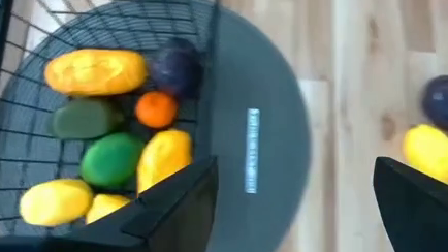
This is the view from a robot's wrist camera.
How far left/right must the TCP travel to sit in line with the green fruit near (110, 158)? Use a full sentence. Answer: With respect to the gripper tips, the lateral displacement of the green fruit near (110, 158) is 17.6 centimetres to the left.
gripper pushed 9 centimetres where it points... still short of the green fruit near (110, 158)? Write 1 for yes and 0 for no. Answer: 1
